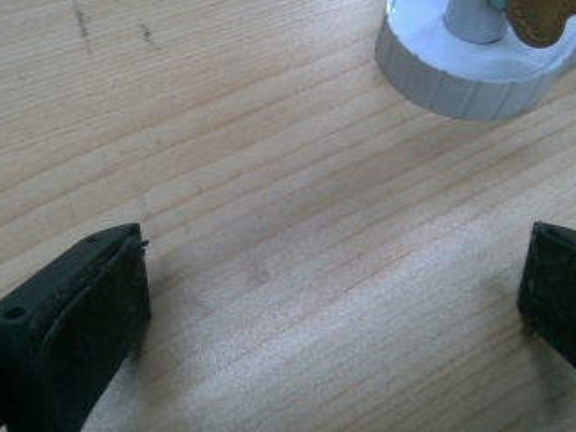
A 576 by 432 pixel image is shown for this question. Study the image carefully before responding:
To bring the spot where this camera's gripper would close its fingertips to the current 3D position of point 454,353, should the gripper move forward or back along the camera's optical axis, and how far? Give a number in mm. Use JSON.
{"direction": "back", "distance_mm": 23}

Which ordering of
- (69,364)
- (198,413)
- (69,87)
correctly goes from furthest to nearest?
(69,87) → (198,413) → (69,364)

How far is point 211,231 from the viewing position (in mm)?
106

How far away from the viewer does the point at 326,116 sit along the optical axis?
0.124m

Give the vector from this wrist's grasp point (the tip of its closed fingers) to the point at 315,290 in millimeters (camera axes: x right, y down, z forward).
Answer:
(-3, 11, -15)

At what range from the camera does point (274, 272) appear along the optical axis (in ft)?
0.330

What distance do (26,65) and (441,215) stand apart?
14.7 centimetres

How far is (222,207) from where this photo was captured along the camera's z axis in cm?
10.9

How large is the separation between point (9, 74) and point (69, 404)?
4.87 inches

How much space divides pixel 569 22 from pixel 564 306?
9.7cm

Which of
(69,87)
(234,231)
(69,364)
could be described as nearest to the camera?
(69,364)

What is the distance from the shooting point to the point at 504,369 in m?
0.089

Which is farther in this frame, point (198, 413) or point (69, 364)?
point (198, 413)

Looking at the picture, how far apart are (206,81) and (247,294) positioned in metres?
0.075

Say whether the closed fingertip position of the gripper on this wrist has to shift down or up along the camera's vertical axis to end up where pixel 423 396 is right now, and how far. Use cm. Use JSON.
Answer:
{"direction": "down", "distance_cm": 3.3}

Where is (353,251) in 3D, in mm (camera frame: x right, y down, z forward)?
(17, 9, 103)

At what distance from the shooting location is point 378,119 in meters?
0.123

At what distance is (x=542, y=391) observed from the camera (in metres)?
0.087

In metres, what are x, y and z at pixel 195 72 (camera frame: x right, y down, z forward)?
(-0.032, -0.049, 0.134)

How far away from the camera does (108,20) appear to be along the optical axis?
147 millimetres

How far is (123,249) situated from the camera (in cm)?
7.6

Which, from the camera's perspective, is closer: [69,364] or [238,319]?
[69,364]

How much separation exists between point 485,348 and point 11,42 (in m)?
0.182

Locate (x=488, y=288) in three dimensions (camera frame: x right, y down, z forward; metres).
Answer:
(0.051, 0.018, 0.098)

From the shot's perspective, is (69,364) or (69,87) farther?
(69,87)

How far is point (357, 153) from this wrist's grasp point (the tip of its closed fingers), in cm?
2.8

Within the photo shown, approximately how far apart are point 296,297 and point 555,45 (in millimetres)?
108
